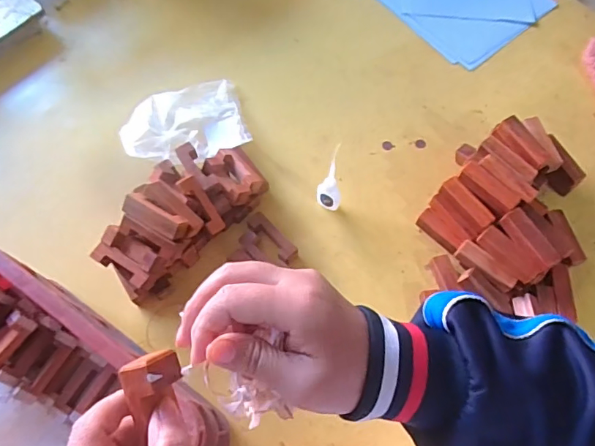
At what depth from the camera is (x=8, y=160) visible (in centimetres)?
70.3

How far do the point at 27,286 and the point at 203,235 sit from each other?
0.221m

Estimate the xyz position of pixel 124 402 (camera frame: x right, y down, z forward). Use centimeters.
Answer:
(-8.9, 9.3, 25.3)

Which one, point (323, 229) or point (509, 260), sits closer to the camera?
point (509, 260)

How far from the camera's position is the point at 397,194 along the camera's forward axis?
673mm

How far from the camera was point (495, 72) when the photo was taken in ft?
2.475

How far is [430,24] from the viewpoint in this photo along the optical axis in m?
0.802

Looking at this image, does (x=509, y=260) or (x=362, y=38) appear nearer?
(x=509, y=260)

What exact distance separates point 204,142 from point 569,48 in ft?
1.997

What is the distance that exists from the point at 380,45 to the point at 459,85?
14.6 centimetres

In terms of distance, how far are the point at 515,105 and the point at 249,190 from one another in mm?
434

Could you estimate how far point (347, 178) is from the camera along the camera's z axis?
0.682m

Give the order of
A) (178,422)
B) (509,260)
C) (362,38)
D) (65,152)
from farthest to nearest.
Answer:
(362,38)
(65,152)
(509,260)
(178,422)

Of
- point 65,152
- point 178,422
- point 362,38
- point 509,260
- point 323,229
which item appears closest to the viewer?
point 178,422

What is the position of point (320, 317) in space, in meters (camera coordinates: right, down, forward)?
(0.012, 0.047, 0.236)

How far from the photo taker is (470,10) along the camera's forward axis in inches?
32.05

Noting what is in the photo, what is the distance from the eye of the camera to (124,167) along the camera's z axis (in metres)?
0.712

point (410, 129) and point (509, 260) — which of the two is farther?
point (410, 129)

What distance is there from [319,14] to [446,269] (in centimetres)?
49.2

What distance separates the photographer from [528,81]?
0.746 metres

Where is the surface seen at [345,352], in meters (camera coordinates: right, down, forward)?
(0.024, 0.065, 0.240)

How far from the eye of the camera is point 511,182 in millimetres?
578

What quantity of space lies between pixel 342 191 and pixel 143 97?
1.115ft
